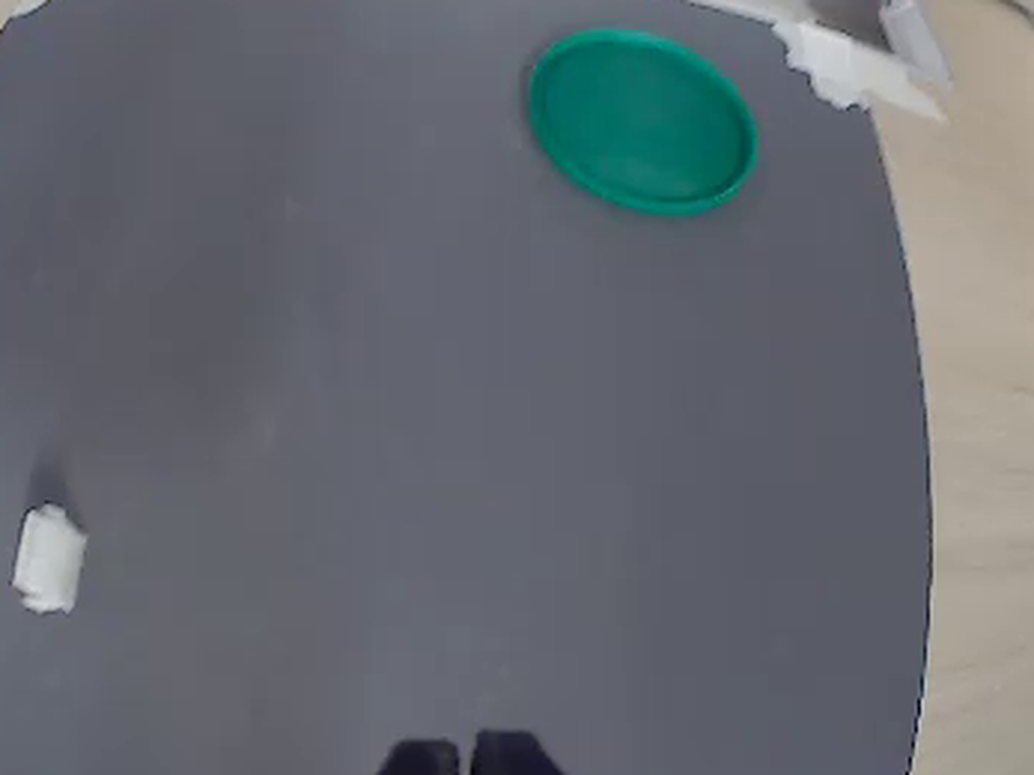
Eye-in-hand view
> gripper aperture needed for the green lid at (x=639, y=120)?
I'd say 0.088 meters.
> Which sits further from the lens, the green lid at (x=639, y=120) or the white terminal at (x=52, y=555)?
It's the green lid.
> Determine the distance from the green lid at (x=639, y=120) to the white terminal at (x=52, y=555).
I'd say 0.249 meters.
